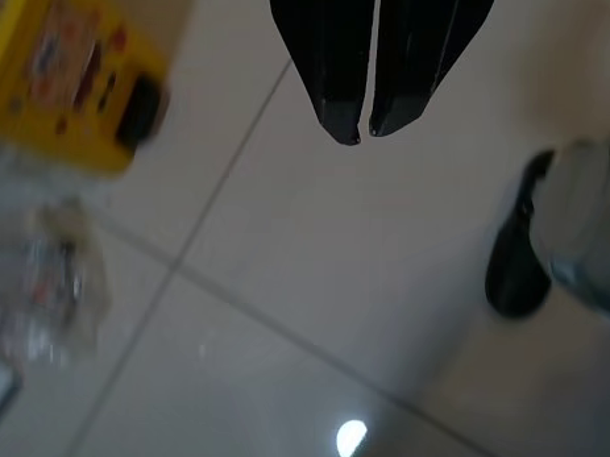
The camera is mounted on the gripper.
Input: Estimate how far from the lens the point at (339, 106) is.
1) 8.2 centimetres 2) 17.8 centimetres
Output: 1)
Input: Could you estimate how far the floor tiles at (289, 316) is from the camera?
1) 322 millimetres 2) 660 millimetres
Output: 2)
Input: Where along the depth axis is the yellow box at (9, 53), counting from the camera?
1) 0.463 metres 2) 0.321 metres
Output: 1)
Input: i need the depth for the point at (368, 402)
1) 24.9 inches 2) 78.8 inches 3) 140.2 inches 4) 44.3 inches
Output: 1)
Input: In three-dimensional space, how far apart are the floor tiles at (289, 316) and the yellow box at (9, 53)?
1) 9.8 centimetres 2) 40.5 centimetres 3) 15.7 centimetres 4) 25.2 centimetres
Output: 2)
